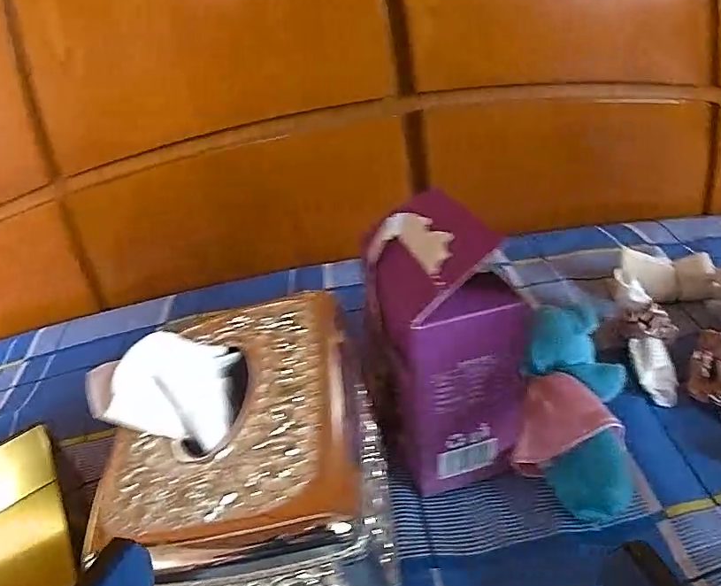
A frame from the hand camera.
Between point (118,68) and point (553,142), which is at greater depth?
point (553,142)
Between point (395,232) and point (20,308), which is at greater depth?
point (20,308)
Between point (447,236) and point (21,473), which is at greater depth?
point (21,473)
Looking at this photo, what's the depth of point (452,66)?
~52.2 centimeters
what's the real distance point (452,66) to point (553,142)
~14.2 centimeters
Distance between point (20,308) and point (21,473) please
~33.0 centimeters
